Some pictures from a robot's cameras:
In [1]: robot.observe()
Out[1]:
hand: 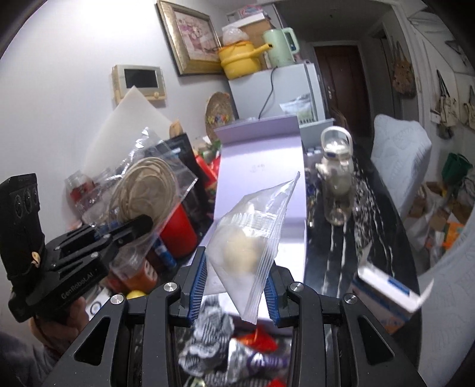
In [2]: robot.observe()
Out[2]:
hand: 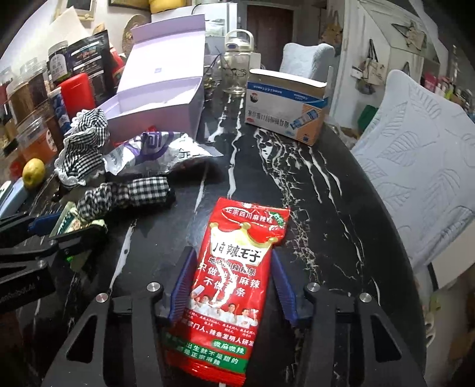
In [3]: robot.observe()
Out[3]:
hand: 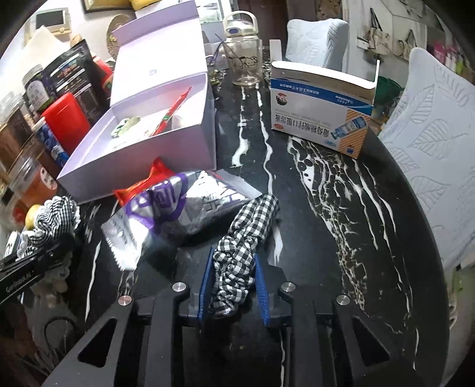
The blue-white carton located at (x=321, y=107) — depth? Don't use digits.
one hundred fifty-eight millimetres
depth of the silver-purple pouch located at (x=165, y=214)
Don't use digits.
one hundred twenty-three millimetres
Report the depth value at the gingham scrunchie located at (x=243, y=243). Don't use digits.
one hundred thirteen millimetres
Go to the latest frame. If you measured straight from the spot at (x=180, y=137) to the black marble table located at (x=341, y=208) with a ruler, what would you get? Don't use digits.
one hundred sixty millimetres
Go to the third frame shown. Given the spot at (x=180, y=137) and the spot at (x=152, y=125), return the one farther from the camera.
the spot at (x=152, y=125)
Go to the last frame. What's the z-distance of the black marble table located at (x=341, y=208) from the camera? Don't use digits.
one hundred forty-four millimetres
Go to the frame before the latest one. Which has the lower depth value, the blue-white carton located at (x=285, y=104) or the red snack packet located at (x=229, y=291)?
the red snack packet
